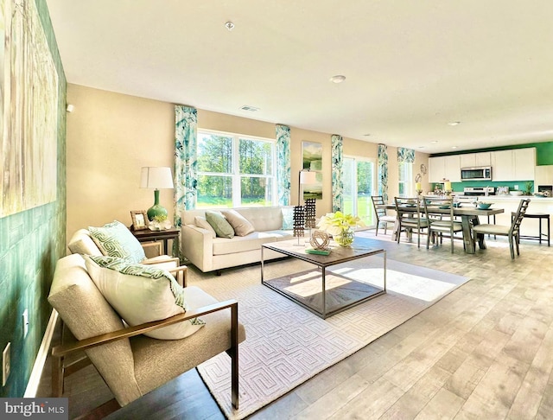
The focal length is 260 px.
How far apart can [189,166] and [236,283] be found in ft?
7.04

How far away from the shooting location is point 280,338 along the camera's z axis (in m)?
2.05

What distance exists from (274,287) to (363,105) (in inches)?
128

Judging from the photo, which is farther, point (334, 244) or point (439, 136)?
point (439, 136)

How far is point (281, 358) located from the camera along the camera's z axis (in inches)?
71.2

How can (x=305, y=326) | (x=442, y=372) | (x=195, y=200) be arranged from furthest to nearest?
(x=195, y=200), (x=305, y=326), (x=442, y=372)

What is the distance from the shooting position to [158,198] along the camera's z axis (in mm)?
3713

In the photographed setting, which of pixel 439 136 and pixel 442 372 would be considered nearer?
pixel 442 372

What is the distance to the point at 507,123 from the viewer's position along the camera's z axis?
5.38m

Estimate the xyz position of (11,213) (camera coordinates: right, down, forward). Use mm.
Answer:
(-1154, 17, 1144)

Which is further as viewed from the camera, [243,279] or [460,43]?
[243,279]

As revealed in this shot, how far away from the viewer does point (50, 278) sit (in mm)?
2135

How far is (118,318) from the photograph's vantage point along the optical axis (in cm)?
118

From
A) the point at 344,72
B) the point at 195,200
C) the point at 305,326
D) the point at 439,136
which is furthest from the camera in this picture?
the point at 439,136

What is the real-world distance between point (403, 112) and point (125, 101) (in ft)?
15.0

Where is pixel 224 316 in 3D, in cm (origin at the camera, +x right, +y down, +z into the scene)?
(-29, 60, 147)

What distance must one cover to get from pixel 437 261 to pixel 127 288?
4.50m

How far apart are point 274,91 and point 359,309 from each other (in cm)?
299

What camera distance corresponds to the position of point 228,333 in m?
1.38

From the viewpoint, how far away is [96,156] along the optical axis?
3643mm

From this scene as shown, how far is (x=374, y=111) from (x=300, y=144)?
1814 millimetres

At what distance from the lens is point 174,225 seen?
4266 millimetres

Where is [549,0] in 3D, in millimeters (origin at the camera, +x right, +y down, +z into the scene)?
(1968, -1513, 1895)
